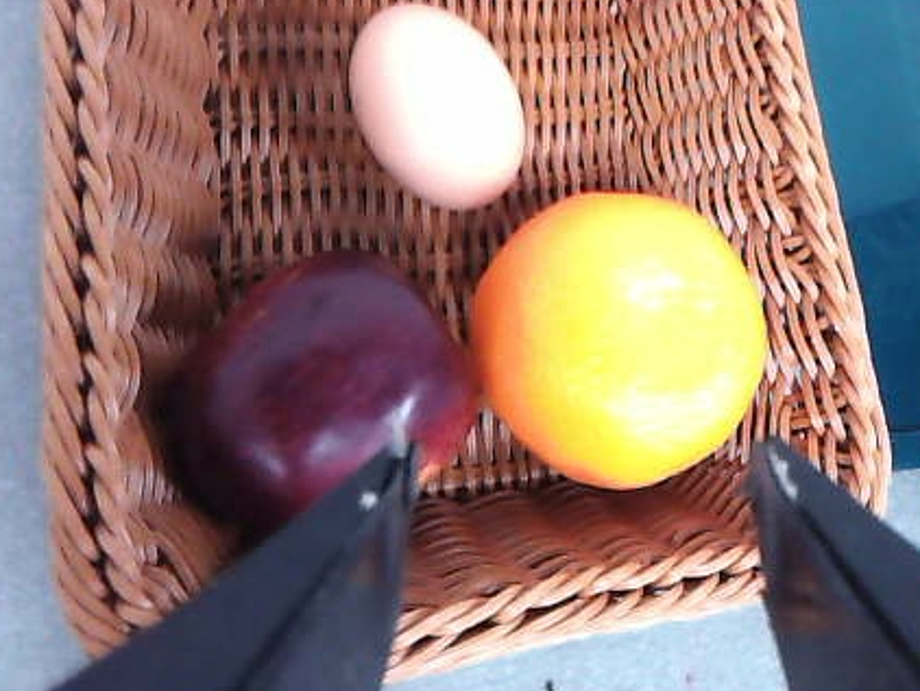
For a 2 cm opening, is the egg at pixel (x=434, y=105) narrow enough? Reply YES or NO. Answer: NO
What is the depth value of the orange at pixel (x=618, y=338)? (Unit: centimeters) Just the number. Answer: 23.9
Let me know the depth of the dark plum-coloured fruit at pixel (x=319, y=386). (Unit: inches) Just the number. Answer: 8.3
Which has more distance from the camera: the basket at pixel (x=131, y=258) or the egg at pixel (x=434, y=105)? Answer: egg
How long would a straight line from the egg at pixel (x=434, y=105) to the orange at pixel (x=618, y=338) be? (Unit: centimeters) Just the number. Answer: 7.9
